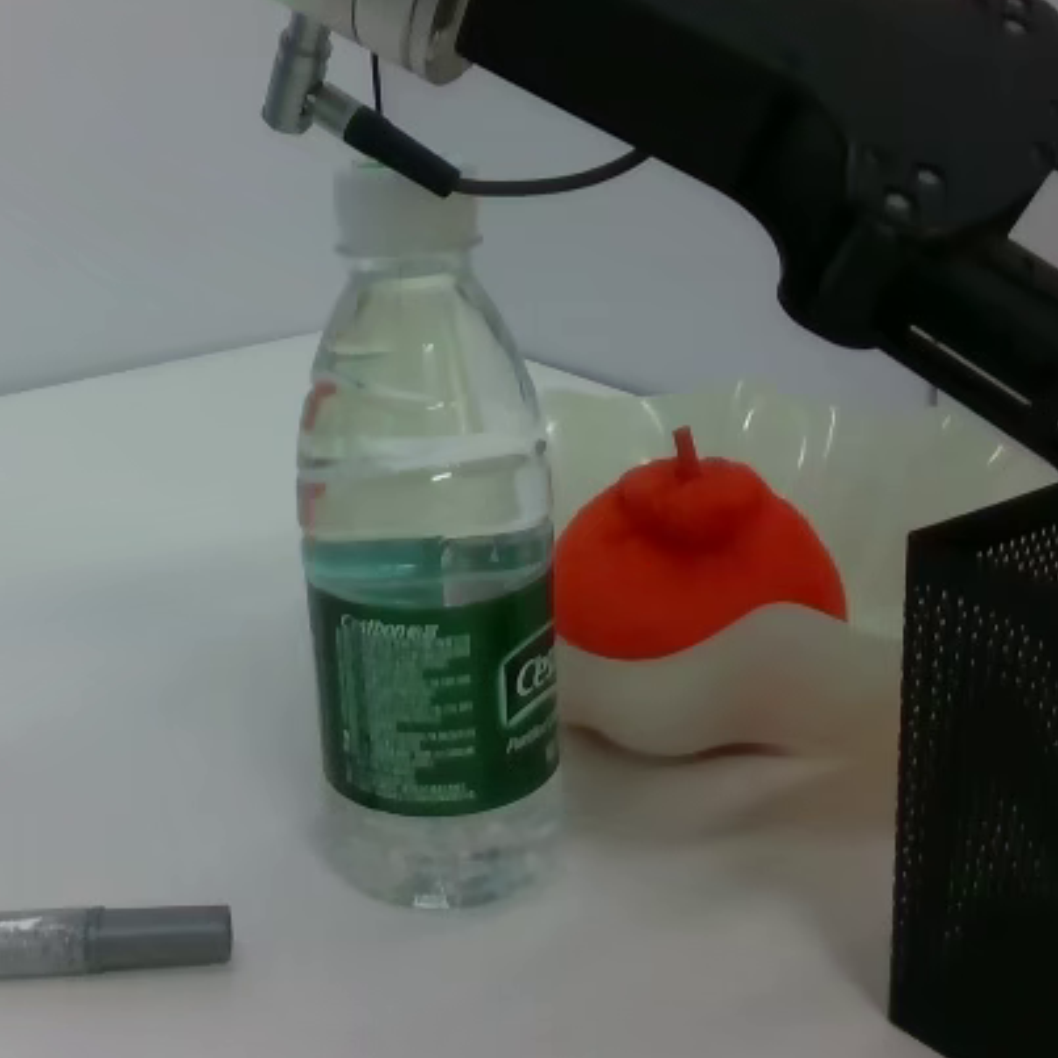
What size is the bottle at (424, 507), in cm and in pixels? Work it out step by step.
Actual size ≈ 17.1 cm
Edge pixels: (407, 182), (447, 906)
Size in the image = sqrt((447 - 407)^2 + (906 - 182)^2) = 725 px
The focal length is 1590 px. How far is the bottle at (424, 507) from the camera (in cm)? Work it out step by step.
Distance from the camera = focal length * actual size / size in the image = 1590 * 17.1 / 725 = 37.5 cm
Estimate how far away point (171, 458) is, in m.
0.74
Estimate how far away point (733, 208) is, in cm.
70.0
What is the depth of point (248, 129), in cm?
90.0
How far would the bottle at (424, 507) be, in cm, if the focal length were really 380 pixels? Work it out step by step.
Distance from the camera = focal length * actual size / size in the image = 380 * 17.1 / 725 = 9.0 cm
